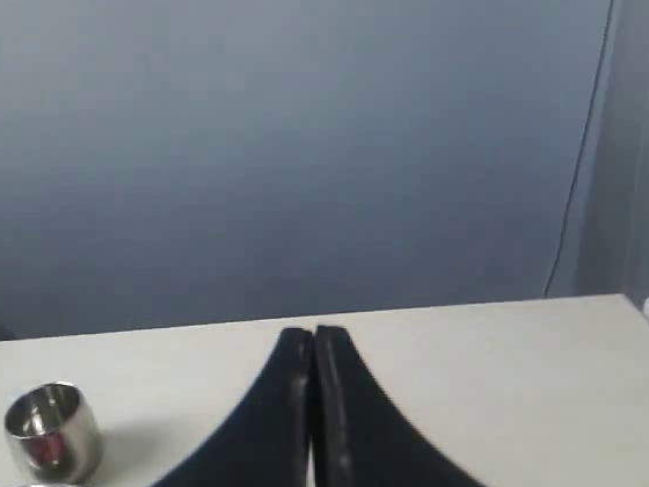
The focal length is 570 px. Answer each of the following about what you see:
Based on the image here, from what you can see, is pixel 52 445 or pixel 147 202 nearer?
pixel 52 445

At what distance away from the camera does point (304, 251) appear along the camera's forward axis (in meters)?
0.958

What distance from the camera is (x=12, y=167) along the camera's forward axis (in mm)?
857

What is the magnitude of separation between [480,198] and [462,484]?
35.37 inches

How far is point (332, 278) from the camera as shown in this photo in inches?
38.95

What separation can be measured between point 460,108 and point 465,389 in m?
0.437

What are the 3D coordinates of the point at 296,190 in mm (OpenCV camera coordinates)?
(-45, -84, 902)

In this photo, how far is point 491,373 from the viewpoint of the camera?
2.040ft

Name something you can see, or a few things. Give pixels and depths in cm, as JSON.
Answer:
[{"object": "small steel cup", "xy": [52, 431], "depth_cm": 49.7}, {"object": "wall", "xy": [271, 135], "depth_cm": 85.6}]

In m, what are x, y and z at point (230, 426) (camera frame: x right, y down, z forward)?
(-0.013, 0.025, 0.080)

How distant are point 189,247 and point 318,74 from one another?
352 millimetres

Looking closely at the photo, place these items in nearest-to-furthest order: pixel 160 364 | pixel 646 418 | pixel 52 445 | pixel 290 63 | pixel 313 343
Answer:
pixel 313 343, pixel 52 445, pixel 646 418, pixel 160 364, pixel 290 63

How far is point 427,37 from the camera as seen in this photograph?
80.4cm

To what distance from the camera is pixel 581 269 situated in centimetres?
101.3

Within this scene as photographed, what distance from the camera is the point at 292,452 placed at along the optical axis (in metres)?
0.073

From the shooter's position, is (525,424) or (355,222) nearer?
(525,424)

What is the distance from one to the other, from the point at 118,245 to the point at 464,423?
0.619 meters

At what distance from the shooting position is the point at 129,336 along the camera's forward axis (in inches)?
28.21
